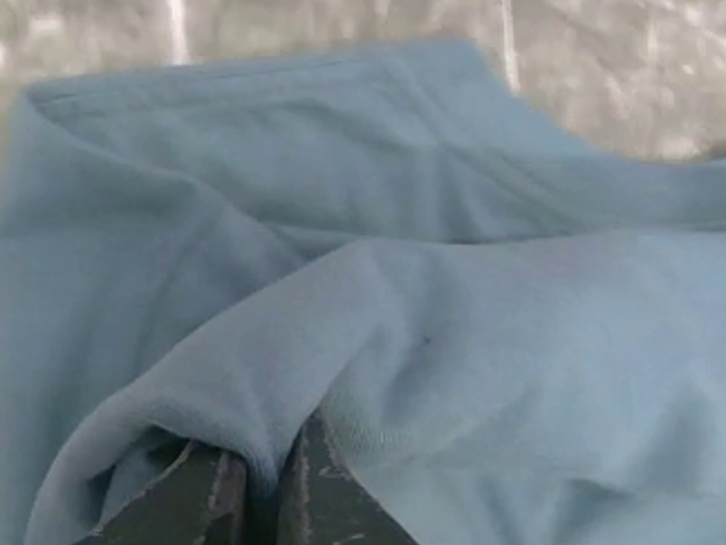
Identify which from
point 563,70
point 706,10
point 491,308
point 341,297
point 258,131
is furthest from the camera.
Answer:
point 706,10

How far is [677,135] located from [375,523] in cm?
26.7

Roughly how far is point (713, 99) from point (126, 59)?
8.63 inches

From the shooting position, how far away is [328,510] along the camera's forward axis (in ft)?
0.307

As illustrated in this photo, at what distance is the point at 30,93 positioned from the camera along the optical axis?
205 mm

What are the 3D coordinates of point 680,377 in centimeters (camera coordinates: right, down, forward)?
(8.0, 2.7, 22.6)

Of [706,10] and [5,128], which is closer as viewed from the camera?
[5,128]

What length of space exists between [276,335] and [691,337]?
0.129 metres

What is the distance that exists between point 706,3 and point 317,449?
0.275 metres

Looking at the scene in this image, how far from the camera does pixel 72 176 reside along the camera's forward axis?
208mm

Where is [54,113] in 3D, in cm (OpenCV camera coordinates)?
(-7.4, -3.8, 20.8)

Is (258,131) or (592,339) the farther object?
(258,131)

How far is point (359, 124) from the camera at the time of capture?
250 mm

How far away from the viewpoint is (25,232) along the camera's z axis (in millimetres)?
205

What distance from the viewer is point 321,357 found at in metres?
0.152

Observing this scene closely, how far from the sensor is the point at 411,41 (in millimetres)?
260

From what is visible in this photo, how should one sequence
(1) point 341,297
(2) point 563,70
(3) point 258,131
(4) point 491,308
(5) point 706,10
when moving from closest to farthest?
(1) point 341,297 < (4) point 491,308 < (3) point 258,131 < (2) point 563,70 < (5) point 706,10

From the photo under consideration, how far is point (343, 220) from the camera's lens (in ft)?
0.812

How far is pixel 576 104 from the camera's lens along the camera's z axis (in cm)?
29.6

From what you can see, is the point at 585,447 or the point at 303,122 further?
the point at 303,122

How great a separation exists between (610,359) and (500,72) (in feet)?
0.350

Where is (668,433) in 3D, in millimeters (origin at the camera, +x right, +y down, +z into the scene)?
(78, 41, 227)

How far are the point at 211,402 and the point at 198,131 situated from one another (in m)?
0.118
